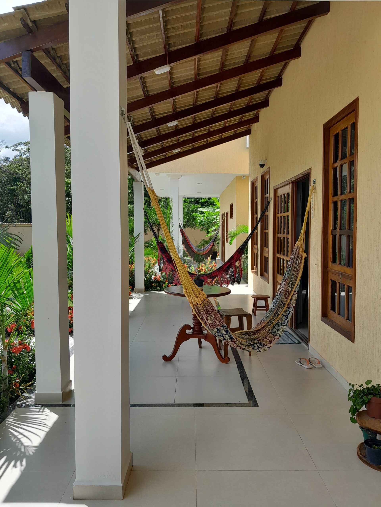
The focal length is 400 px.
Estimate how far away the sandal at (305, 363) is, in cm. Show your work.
Edge pixels: (296, 359), (313, 367)
True size ≈ 19.2 cm
Apparent size = √((313 − 296)² + (367 − 359)²) = 19 px
Distance from the camera = focal length × true size / apparent size = 400 × 19.2 / 19 = 404.2 cm
